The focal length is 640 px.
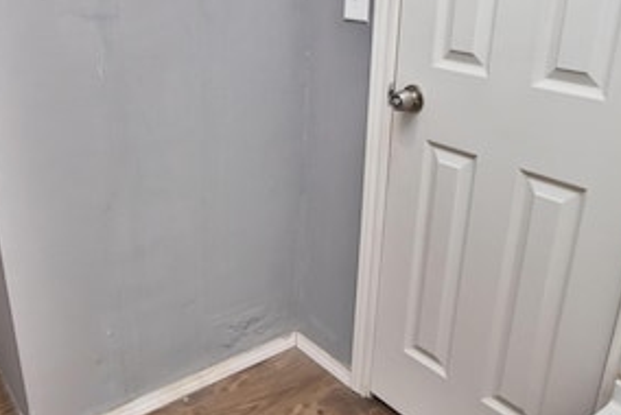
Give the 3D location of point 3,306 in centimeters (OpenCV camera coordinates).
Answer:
(-80, 26, 157)

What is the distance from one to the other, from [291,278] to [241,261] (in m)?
0.23

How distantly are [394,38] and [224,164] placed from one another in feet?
1.87

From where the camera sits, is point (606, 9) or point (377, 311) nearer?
point (606, 9)

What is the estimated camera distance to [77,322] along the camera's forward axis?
1.62 meters

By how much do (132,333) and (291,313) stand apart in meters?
0.58

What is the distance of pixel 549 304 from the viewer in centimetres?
143

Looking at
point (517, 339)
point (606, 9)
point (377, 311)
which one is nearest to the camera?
point (606, 9)

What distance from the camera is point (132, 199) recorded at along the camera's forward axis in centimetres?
161

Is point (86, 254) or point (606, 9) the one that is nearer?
point (606, 9)

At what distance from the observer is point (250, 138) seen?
70.9 inches

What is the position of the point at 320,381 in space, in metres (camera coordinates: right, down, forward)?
(0.02, 0.54, 2.01)

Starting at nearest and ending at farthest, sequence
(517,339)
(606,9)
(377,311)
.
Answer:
(606,9)
(517,339)
(377,311)

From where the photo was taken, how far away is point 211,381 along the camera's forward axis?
1.97 m

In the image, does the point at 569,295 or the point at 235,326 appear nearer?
the point at 569,295

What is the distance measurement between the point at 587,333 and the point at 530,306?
0.40 ft

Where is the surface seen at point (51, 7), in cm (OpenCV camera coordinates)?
(-57, -44, 132)

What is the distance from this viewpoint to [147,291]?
1734 mm

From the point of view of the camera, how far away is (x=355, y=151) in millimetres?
1771

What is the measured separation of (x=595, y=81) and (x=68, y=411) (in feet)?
4.86

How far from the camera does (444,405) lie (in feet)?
5.66

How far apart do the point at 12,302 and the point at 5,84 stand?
0.54 metres

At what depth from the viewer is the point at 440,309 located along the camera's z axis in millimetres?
1654
